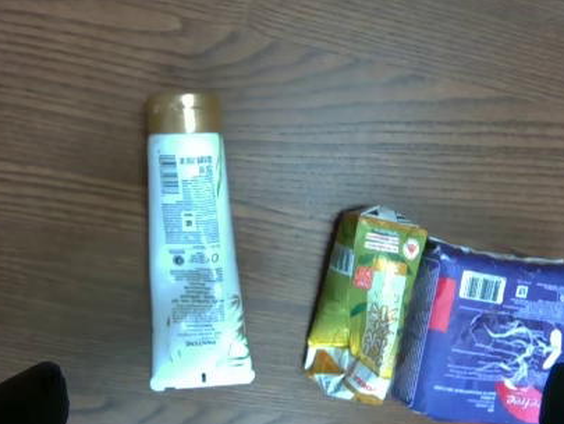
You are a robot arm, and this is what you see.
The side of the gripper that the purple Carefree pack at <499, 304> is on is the right.
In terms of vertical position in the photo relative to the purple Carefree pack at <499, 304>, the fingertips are further down.
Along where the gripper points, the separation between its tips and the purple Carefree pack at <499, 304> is 19.1cm.
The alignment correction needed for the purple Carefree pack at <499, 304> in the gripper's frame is 14.4cm right and 11.5cm down.
